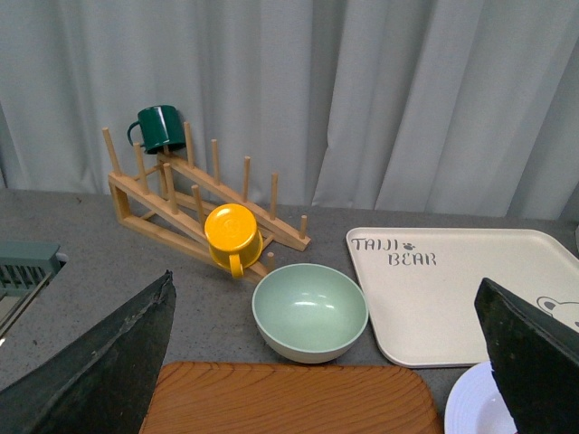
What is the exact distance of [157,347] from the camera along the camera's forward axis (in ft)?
0.289

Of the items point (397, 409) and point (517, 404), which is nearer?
point (517, 404)

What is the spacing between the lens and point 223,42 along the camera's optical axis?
22.40 inches

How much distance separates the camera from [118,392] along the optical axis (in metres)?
0.073

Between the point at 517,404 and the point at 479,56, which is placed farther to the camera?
the point at 479,56

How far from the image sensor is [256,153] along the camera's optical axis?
660mm

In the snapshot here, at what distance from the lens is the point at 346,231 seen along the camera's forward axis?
2.143 feet

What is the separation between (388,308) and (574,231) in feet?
1.582

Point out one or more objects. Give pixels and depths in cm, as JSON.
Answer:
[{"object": "plate", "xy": [475, 408], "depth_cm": 35.6}]

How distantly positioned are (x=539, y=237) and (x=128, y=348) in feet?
2.561

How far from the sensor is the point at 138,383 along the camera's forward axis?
0.080m

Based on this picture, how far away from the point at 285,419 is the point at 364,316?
0.461ft

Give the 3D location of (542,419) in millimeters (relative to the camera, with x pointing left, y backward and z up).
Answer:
(-54, -76, -42)

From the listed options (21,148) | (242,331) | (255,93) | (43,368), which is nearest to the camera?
(43,368)

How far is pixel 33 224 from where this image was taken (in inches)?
24.27

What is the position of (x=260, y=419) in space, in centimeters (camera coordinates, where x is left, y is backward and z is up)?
(2.8, -34.7, -19.1)

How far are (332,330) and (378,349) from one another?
60 millimetres

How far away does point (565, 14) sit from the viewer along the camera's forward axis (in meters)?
0.526
